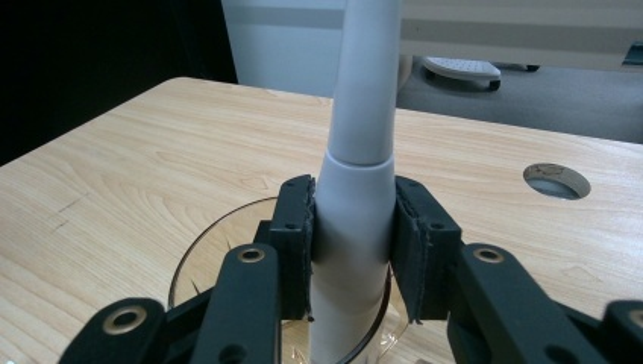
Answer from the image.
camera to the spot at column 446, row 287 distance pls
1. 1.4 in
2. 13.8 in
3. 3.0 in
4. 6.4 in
3

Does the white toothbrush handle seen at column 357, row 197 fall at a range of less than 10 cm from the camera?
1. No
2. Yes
2

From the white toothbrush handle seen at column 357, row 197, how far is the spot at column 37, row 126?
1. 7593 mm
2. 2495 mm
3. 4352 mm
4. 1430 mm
4

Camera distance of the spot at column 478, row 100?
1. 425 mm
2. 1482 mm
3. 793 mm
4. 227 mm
2

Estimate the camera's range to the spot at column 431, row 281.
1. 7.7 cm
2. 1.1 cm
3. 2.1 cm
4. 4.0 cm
1

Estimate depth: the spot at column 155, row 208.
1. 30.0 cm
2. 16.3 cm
1

